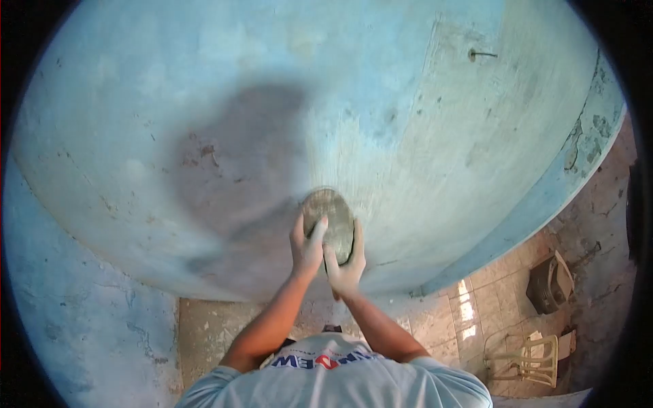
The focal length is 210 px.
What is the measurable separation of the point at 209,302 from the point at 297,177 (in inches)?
59.01

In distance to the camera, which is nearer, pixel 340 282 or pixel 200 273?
pixel 340 282

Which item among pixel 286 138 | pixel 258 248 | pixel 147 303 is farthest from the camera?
pixel 147 303

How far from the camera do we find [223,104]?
0.843ft

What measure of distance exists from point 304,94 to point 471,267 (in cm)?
114.0

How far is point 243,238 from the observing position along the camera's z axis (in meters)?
0.61

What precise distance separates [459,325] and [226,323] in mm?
1816

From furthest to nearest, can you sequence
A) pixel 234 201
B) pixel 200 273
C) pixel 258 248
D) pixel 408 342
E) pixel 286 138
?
pixel 200 273 > pixel 258 248 > pixel 234 201 > pixel 408 342 > pixel 286 138

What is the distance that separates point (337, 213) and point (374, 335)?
283 mm

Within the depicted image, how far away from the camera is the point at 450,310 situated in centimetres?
130.7

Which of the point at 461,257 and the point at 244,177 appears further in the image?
the point at 461,257

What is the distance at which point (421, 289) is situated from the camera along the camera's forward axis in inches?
55.21

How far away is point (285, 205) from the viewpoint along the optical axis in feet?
1.59

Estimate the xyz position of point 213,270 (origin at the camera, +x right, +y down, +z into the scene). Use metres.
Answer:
(-0.486, 0.257, 0.795)

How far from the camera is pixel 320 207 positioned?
0.43m

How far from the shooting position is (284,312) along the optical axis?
1.234 feet

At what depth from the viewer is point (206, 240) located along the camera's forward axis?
1.943 feet

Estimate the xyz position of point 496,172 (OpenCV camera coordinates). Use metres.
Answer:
(0.483, -0.113, 0.432)

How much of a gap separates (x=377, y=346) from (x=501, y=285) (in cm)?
183.8

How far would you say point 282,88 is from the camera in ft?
0.84

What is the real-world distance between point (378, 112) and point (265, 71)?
18.5 centimetres

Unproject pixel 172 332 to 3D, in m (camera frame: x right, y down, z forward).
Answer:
(-1.178, 0.934, 1.088)

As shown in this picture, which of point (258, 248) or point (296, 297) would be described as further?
point (258, 248)
